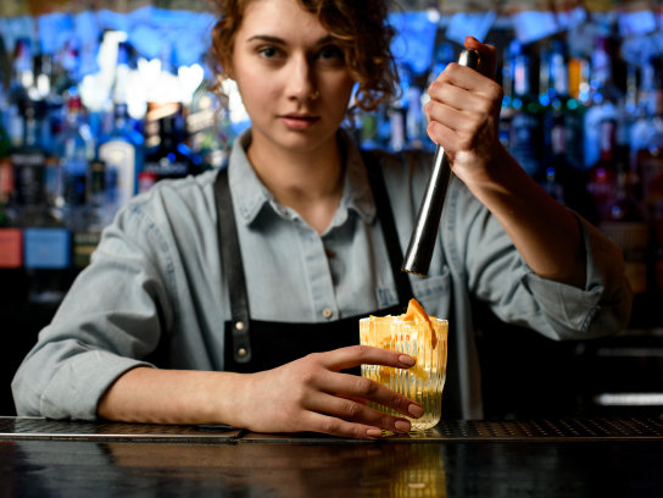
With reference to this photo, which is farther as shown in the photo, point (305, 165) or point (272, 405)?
point (305, 165)

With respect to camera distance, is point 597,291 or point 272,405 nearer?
point 272,405

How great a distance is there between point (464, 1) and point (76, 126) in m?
1.17

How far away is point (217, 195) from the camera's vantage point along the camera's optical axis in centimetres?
155

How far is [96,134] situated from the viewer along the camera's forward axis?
2.53m

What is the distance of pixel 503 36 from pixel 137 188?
115 centimetres

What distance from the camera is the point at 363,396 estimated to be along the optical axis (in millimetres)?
991

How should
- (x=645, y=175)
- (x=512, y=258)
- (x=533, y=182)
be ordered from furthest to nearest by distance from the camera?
(x=645, y=175)
(x=512, y=258)
(x=533, y=182)

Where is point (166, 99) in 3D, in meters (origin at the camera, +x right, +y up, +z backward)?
(-0.46, 0.42, -2.45)

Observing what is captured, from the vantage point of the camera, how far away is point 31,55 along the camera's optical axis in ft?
8.37

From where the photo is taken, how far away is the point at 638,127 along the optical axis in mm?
2417

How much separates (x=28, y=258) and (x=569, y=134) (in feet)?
4.85

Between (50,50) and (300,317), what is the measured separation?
1509mm

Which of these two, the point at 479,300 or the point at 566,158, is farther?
the point at 566,158

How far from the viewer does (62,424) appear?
3.76 ft

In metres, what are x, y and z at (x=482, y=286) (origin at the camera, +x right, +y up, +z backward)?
(0.27, -0.07, -1.56)

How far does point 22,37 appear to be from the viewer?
8.61ft

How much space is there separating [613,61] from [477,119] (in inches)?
62.7

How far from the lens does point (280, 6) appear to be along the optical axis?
55.6 inches

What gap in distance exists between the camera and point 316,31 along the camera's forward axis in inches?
55.4

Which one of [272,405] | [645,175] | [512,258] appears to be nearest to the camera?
[272,405]

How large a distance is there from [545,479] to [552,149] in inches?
64.8

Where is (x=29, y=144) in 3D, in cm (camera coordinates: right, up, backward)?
(-86, 30, -249)
